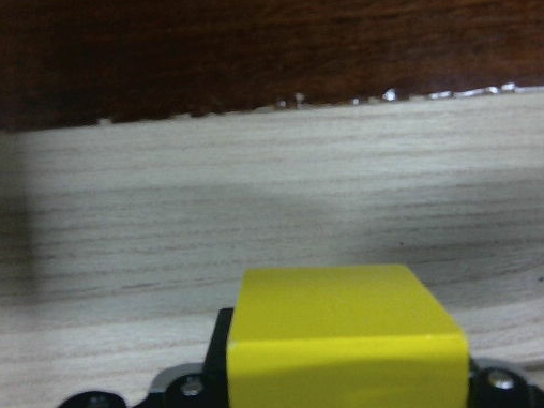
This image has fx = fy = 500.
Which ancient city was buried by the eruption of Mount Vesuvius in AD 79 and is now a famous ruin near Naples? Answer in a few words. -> Pompeii
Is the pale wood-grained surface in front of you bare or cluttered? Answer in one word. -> Bare
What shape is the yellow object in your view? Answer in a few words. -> Boxy, with flat faces
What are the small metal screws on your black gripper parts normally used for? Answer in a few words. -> Fastening parts together
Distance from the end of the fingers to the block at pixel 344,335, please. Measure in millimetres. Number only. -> 57
